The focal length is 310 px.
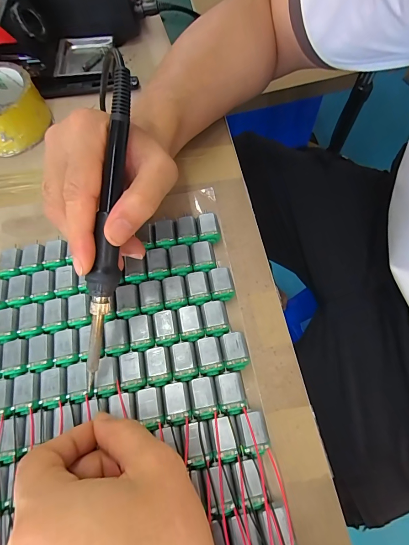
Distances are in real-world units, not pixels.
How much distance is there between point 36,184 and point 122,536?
0.303m

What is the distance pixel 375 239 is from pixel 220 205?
0.249m

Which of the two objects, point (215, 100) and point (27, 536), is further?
point (215, 100)

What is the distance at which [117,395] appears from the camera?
0.741 ft

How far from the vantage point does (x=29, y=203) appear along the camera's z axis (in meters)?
0.304

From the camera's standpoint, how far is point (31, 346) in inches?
9.42

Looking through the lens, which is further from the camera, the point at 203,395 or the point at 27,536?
the point at 203,395

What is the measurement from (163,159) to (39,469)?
0.187 meters

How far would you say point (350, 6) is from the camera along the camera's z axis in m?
0.244

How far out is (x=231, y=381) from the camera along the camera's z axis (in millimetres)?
226

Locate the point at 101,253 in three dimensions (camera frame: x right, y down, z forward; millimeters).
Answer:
(-66, -13, 197)

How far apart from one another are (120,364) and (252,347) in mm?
102

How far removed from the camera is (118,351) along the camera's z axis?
0.237 m

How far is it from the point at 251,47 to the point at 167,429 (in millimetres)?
347

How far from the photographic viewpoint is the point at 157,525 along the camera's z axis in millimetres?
137

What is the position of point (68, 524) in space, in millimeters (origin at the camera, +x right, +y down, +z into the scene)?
(-53, 98, 126)

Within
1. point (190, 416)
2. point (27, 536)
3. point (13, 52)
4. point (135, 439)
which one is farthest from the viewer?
point (13, 52)

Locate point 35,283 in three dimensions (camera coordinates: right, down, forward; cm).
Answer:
(-14.0, 0.8, 25.6)

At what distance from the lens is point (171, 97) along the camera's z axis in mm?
255

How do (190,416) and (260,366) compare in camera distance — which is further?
(260,366)

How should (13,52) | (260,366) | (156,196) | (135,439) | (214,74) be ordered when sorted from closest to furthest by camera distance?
(135,439), (156,196), (260,366), (214,74), (13,52)

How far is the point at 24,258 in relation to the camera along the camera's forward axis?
0.266m

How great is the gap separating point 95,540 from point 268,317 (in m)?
0.176
